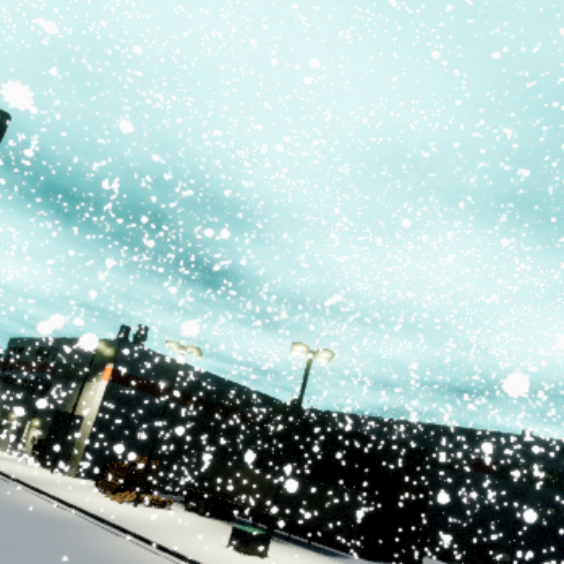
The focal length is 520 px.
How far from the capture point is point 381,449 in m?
37.7

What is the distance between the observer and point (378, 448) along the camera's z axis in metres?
37.8

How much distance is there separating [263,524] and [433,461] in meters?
15.9

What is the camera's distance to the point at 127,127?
6.66m

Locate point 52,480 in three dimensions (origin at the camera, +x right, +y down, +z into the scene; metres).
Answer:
(-14.68, 13.18, 33.74)

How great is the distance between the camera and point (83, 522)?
2302 cm

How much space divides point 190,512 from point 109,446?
10.9 metres

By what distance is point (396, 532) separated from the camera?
110ft

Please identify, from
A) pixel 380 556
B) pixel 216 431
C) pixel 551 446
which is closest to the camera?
pixel 380 556

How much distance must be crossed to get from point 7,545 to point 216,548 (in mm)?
8945

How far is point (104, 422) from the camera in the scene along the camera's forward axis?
40.5m

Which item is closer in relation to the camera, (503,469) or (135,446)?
(503,469)

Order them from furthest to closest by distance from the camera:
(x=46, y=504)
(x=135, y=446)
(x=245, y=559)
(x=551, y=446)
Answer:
1. (x=135, y=446)
2. (x=551, y=446)
3. (x=46, y=504)
4. (x=245, y=559)

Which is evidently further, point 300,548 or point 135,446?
point 135,446

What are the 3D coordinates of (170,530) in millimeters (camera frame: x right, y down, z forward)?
(-5252, 12174, 24340)

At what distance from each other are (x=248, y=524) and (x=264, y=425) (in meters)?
15.5

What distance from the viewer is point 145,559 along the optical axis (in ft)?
60.3

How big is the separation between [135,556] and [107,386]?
23.8 metres

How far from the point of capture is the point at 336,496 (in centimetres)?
3065

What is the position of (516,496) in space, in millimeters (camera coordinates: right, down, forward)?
(18290, 16941, 37365)

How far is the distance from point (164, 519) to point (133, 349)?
17.7 m

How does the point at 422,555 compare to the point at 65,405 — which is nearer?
the point at 422,555

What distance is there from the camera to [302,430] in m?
40.4
